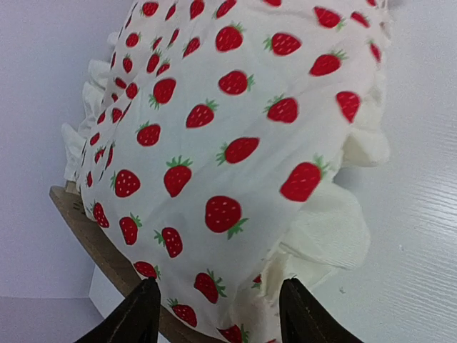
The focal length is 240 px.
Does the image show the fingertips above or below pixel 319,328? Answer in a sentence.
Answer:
The fingertips appear above pixel 319,328 in the image.
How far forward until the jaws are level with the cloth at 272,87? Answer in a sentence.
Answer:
The axial distance from the jaws to the cloth at 272,87 is 70 mm.
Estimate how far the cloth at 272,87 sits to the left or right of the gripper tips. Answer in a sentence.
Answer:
The arm's lateral step to align the jaws with the cloth at 272,87 is 27 mm to the right.
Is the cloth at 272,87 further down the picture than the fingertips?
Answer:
No.
